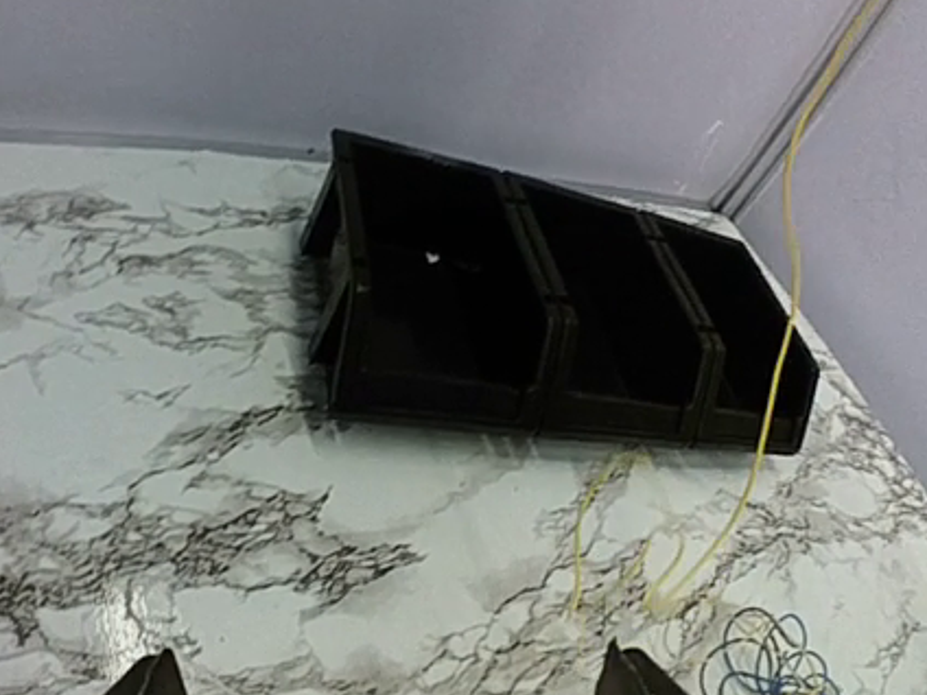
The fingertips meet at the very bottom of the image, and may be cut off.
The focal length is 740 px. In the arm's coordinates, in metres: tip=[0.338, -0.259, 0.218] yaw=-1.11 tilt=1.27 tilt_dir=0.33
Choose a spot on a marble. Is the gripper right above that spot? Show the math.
Marble: pixel (5, 446)
Spot straight below the gripper: below the image
Gap right in the image ≈ -0.108 m
Gap up in the image ≈ 0.150 m
Image right, in the arm's axes = (cos(yaw), sin(yaw)) = (cos(-1.11), sin(-1.11)) = (0.445, -0.896)
Image up, in the arm's axes = (-sin(yaw), cos(yaw)) = (0.896, 0.445)
Move = gap right × image right + gap up × image up = -0.108 × (0.445, -0.896) + 0.150 × (0.896, 0.445) = (0.086, 0.164) m
New position = tip + move = (0.338, -0.259) + (0.086, 0.164) = (0.424, -0.095) m
Length of the move = √(0.086² + 0.164²) = 0.185 m
Lined up (within 0.02 m)? 0.185 ≥ 0.02, so no
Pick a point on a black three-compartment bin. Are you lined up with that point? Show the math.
Black three-compartment bin: pixel (495, 300)
Spot straight below the gripper: below the image
Gap right in the image ≈ 0.144 m
Gap up in the image ≈ 0.311 m
Image right, in the arm's axes = (cos(yaw), sin(yaw)) = (cos(-1.11), sin(-1.11)) = (0.445, -0.896)
Image up, in the arm's axes = (-sin(yaw), cos(yaw)) = (0.896, 0.445)
Move = gap right × image right + gap up × image up = 0.144 × (0.445, -0.896) + 0.311 × (0.896, 0.445) = (0.343, 0.009) m
New position = tip + move = (0.338, -0.259) + (0.343, 0.009) = (0.681, -0.250) m
Length of the move = √(0.343² + 0.009²) = 0.343 m
Lined up (within 0.02 m)? 0.343 ≥ 0.02, so no
